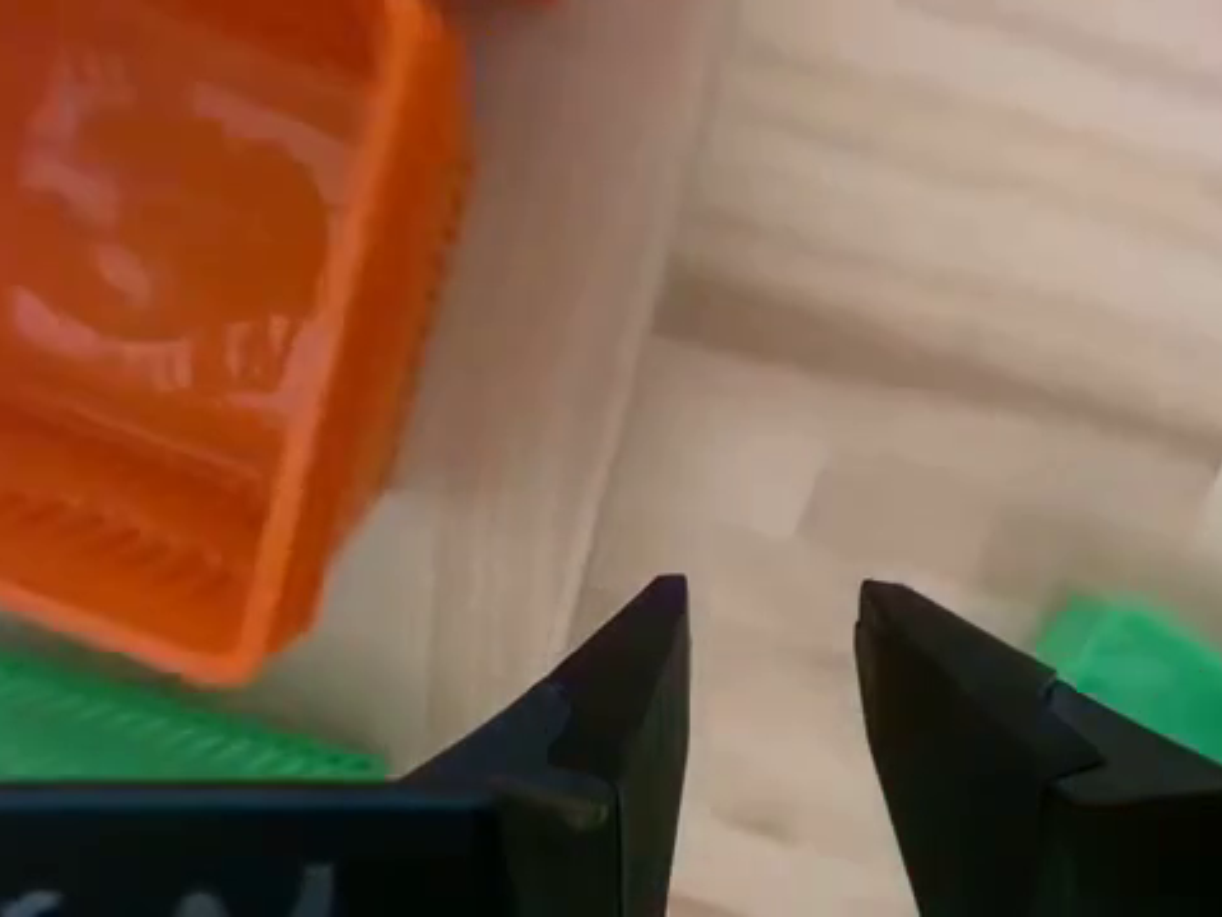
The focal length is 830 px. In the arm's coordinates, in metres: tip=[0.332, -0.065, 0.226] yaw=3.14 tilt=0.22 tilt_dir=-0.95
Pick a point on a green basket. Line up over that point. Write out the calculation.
Green basket: at (1195, 691)
Spot straight below the gripper: (804, 406)
Error right in the image ≈ 0.161 m
Error up in the image ≈ -0.113 m
Image right, in the arm's axes = (cos(yaw), sin(yaw)) = (cos(3.14), sin(3.14)) = (-1.000, 0.002)
Image up, in the arm's axes = (-sin(yaw), cos(yaw)) = (-0.002, -1.000)
Move = error right × image right + error up × image up = 0.161 × (-1.000, 0.002) + (-0.113) × (-0.002, -1.000) = (-0.161, 0.113) m
Target = tip + move = (0.332, -0.065) + (-0.161, 0.113) = (0.171, 0.048) m
Length of the move = √((-0.161)² + 0.113²) = 0.197 m
Lined up before the move (within 0.02 m)? 0.197 ≥ 0.02, so no
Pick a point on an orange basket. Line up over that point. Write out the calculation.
Orange basket: at (169, 526)
Spot straight below the gripper: (804, 406)
Error right in the image ≈ -0.134 m
Error up in the image ≈ -0.007 m
Image right, in the arm's axes = (cos(yaw), sin(yaw)) = (cos(3.14), sin(3.14)) = (-1.000, 0.002)
Image up, in the arm's axes = (-sin(yaw), cos(yaw)) = (-0.002, -1.000)
Move = error right × image right + error up × image up = -0.134 × (-1.000, 0.002) + (-0.007) × (-0.002, -1.000) = (0.134, 0.007) m
Target = tip + move = (0.332, -0.065) + (0.134, 0.007) = (0.466, -0.058) m
Length of the move = √(0.134² + 0.007²) = 0.134 m
Lined up before the move (within 0.02 m)? 0.134 ≥ 0.02, so no
